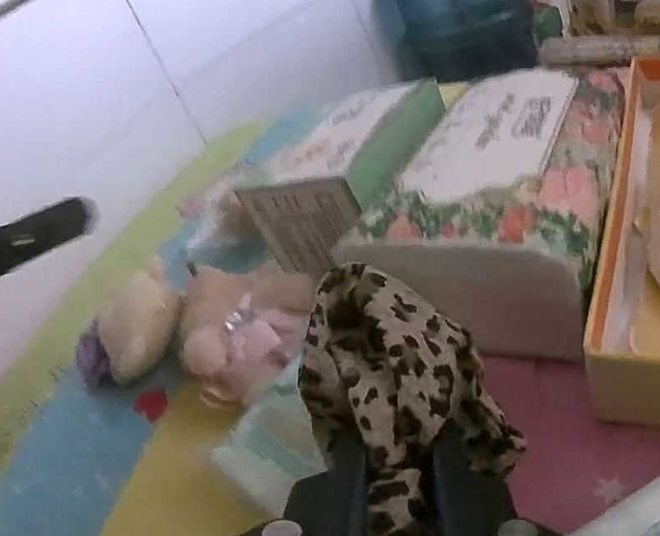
So which is further, the point at column 219, row 391 or the point at column 447, row 401?
=> Of the pair the point at column 219, row 391 and the point at column 447, row 401, the one farther out is the point at column 219, row 391.
Length of the straight line joining the point at column 219, row 391 and the point at column 70, row 275?
=> Measured in 3D, the distance from the point at column 219, row 391 to the point at column 70, row 275 is 336 millimeters.
By what amount is the point at column 474, row 103 deeper than the point at column 376, row 432?
=> In this image, the point at column 474, row 103 is behind the point at column 376, row 432 by roughly 104 millimeters.
Tell me how far into the scene the point at column 647, row 12 sits, measured from the camera.
=> The camera is separated from the point at column 647, row 12 by 1006 millimeters.
